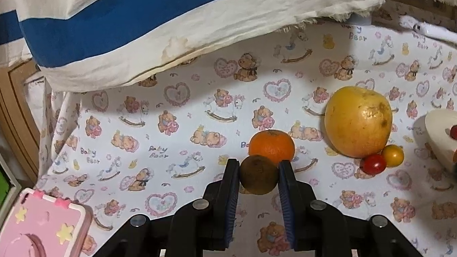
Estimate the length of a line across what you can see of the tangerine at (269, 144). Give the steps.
Physical span: about 4.9 cm
Endpoints: (252, 138), (294, 154)
Span in the image = sqrt((294 - 252)^2 + (154 - 138)^2) = 45 px
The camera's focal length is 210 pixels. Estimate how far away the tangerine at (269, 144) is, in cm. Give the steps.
Distance = focal length * physical span / span in the image = 210 * 4.9 / 45 = 22.9 cm
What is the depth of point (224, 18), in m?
0.169
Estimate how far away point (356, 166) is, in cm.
21.6
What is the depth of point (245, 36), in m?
0.176
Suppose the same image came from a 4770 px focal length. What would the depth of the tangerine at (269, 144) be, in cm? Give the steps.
Distance = focal length * physical span / span in the image = 4770 * 4.9 / 45 = 519.4 cm
